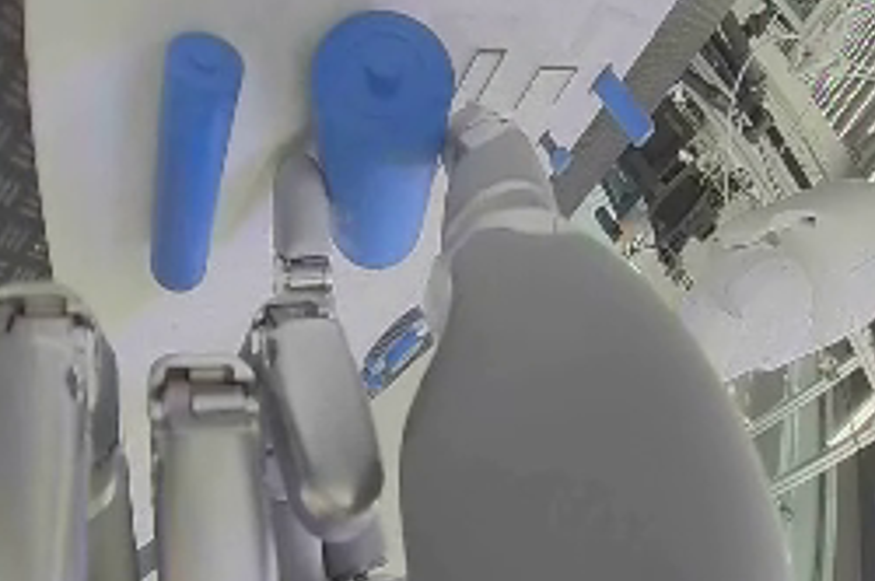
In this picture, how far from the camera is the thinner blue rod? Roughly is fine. 8cm
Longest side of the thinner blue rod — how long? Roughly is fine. 5cm
